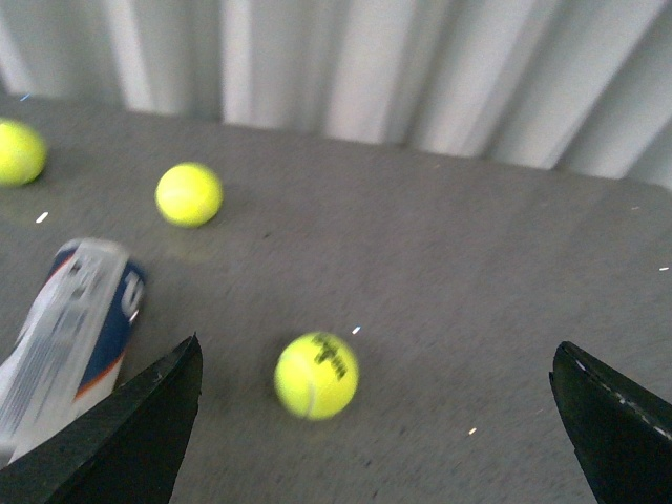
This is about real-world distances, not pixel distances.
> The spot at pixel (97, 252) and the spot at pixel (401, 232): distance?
34.3 cm
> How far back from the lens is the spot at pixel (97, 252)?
34.7 cm
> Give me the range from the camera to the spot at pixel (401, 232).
53.9 cm
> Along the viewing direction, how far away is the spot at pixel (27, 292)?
39.0 cm
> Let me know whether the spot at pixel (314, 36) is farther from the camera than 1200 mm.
No
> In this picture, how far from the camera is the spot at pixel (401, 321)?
44.2 cm
